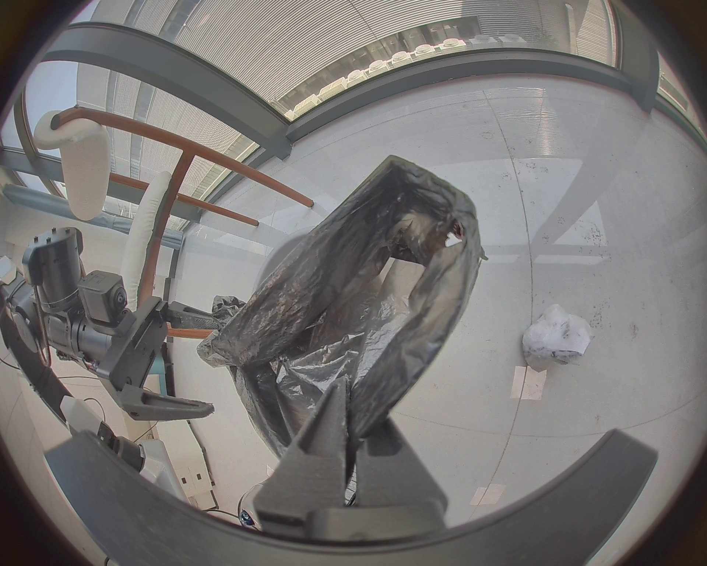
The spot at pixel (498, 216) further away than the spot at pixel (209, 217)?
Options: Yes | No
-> No
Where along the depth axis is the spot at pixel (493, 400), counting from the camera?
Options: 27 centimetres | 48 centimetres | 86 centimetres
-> 27 centimetres
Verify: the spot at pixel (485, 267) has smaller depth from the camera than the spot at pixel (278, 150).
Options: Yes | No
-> Yes
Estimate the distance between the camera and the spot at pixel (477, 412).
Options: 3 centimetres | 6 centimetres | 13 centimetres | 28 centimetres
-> 28 centimetres
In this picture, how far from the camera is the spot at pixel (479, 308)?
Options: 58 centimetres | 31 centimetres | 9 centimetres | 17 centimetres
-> 31 centimetres
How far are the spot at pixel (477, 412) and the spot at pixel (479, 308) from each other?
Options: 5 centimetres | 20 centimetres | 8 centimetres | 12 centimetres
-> 20 centimetres
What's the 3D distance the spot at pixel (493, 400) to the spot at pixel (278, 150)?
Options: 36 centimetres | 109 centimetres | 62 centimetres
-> 109 centimetres
